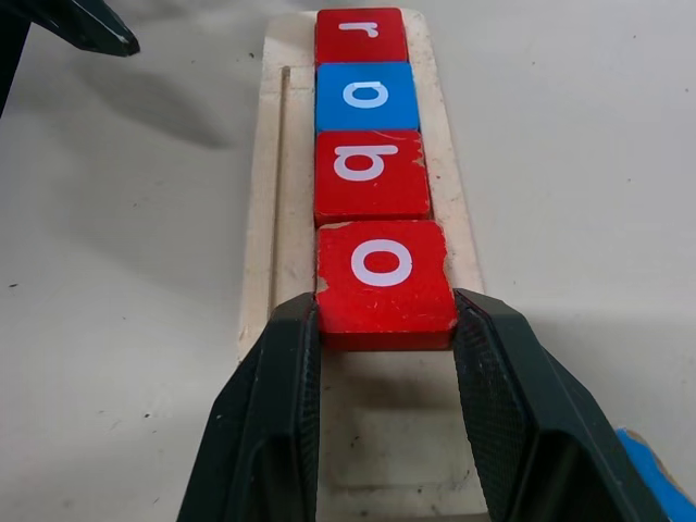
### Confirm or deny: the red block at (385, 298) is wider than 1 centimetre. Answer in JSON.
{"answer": true}

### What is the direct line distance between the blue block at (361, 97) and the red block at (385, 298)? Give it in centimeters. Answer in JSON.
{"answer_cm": 7.2}

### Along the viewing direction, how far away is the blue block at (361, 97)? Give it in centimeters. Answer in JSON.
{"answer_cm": 13.4}

